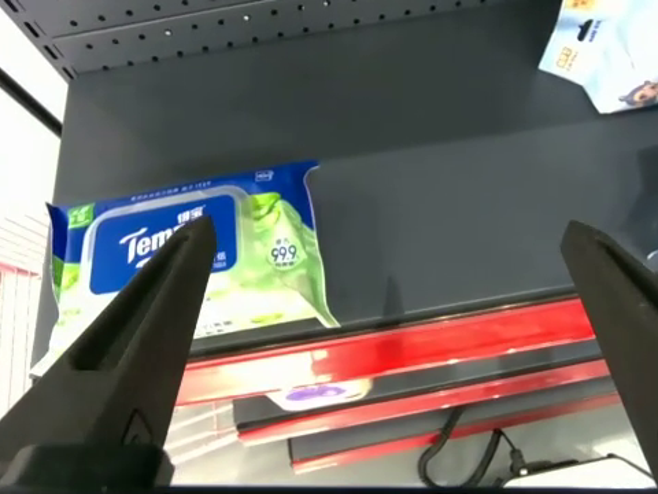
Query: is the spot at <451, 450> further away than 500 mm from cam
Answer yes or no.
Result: Yes
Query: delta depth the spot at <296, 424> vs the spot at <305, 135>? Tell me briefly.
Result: Something like 307 mm.
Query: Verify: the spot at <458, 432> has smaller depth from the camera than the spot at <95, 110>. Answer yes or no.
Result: No
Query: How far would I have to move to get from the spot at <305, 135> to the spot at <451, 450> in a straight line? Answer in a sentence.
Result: The distance is about 984 mm.
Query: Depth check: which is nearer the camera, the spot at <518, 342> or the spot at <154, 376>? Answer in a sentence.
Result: That would be the spot at <154, 376>.
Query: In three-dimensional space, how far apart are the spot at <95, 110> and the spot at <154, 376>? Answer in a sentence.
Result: The distance is about 418 mm.
